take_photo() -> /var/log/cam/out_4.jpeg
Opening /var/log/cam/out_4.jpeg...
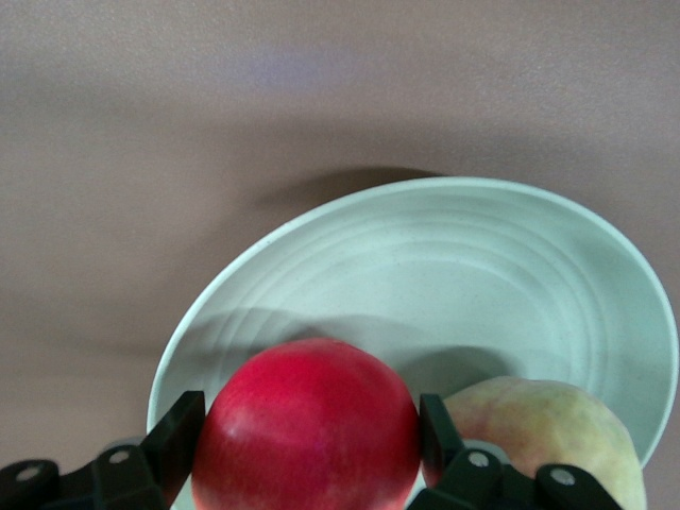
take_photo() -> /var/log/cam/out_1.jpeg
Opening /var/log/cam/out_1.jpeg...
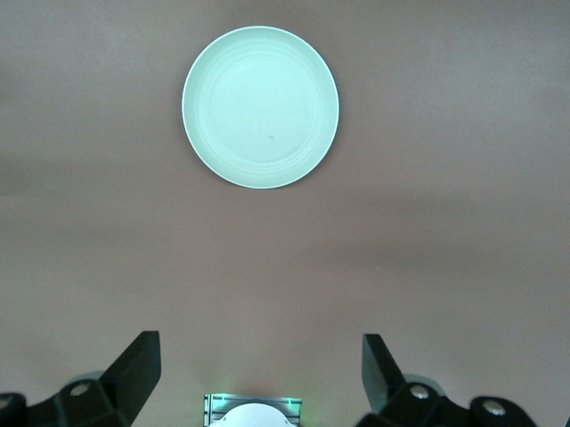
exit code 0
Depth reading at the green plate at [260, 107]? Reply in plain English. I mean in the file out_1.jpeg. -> Roughly 514 mm.
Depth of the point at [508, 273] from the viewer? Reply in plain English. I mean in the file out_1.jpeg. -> It's 611 mm away.
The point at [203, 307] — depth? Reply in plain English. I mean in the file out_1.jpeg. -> 616 mm, roughly.
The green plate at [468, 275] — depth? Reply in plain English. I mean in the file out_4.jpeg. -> Roughly 175 mm from the viewpoint.
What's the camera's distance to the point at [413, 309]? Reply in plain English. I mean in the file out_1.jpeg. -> Maybe 627 mm.
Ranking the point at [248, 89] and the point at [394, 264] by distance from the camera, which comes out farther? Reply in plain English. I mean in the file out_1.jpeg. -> The point at [394, 264] is further away.
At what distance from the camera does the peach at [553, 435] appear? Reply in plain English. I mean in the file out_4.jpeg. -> 143 mm or so.
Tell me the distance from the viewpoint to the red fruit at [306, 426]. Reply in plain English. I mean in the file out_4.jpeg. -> Close to 125 mm.
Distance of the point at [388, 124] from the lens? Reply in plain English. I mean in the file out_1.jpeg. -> I'd say 530 mm.
